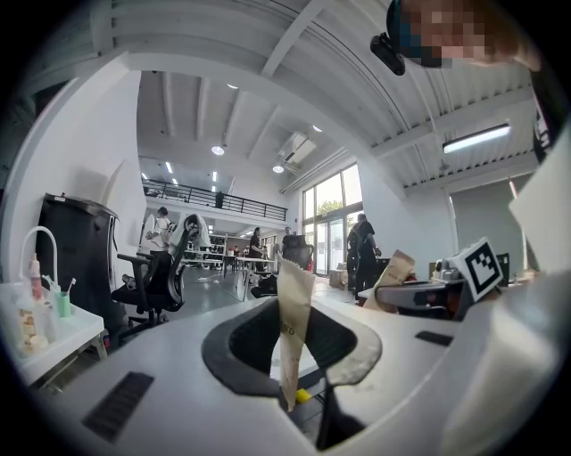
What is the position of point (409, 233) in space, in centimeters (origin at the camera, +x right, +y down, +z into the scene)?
(294.6, 13.3, 258.3)

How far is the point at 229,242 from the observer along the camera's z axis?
6142mm

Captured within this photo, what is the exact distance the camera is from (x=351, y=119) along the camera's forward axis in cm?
133.9

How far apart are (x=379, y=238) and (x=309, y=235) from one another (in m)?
2.89

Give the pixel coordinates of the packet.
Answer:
[293, 307]

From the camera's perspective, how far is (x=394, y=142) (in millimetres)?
1432

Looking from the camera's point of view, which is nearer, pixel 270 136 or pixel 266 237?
pixel 270 136

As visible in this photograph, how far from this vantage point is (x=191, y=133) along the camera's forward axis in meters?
4.30

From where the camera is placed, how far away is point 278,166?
5.50m

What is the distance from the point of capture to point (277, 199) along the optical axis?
6726 millimetres

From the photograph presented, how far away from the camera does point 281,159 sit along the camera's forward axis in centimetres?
572.3

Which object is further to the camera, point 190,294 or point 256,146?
point 256,146

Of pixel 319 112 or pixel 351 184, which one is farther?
pixel 351 184

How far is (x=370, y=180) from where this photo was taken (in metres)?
3.52

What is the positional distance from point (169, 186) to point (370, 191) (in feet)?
25.07

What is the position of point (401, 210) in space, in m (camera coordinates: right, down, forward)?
(2.896, -0.447, 2.765)

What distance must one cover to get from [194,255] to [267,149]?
5391 mm

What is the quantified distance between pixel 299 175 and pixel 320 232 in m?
2.62
